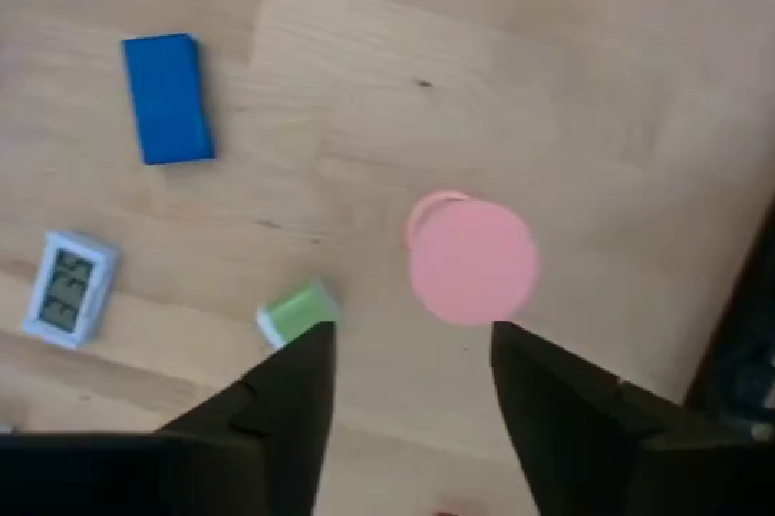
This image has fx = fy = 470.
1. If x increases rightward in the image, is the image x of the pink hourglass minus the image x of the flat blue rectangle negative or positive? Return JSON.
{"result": "positive"}
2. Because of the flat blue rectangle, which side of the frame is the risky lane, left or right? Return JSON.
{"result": "left"}
